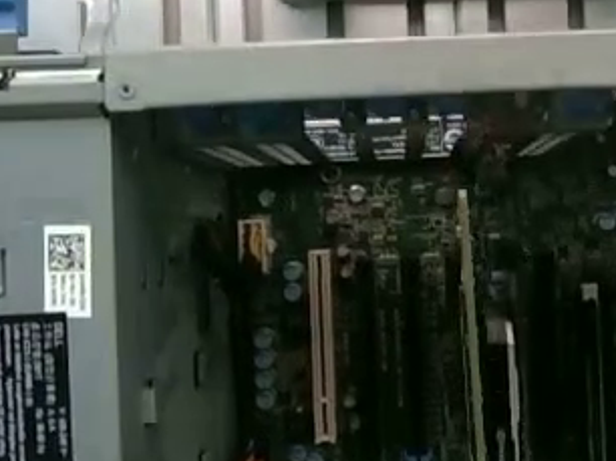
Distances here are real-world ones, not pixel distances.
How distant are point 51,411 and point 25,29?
0.11m

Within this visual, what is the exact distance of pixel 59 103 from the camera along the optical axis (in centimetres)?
23.0

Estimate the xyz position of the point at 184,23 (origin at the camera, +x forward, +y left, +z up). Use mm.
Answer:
(399, 59, 101)

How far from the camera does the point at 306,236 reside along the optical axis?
37.3 centimetres

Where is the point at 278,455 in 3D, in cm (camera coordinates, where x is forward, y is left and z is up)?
(36.7, 1.2, -10.1)

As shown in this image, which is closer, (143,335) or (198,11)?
(143,335)

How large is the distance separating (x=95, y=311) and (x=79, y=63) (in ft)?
0.23

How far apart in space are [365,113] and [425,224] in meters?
0.13

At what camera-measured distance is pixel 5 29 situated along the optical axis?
0.786ft

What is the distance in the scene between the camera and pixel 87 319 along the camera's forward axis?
9.20 inches

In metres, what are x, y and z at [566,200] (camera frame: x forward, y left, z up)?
(0.359, -0.120, 0.014)

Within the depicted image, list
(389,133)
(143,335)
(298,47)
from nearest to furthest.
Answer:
(298,47) → (143,335) → (389,133)

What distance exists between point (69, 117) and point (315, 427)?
194 millimetres

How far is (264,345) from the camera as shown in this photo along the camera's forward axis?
14.46 inches

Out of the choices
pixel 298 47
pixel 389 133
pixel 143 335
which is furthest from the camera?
pixel 389 133

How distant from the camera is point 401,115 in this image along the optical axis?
25.0cm

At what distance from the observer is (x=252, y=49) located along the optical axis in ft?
0.73

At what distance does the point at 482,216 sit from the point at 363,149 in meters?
0.07

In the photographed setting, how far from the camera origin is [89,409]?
0.23 m

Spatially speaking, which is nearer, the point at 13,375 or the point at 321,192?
the point at 13,375

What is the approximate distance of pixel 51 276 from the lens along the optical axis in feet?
0.77

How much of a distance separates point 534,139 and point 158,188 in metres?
0.13

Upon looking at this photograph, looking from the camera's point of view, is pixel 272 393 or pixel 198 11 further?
pixel 198 11
